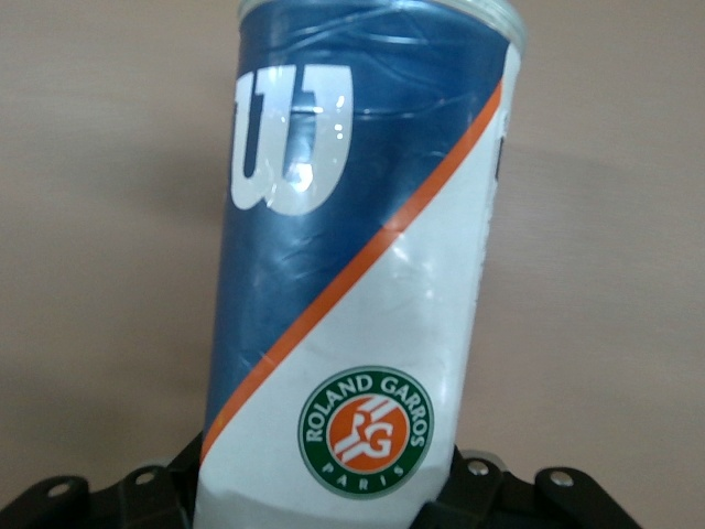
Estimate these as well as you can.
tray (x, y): tray not found
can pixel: (353, 276)
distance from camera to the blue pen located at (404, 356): not in view
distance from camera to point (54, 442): 23.0cm
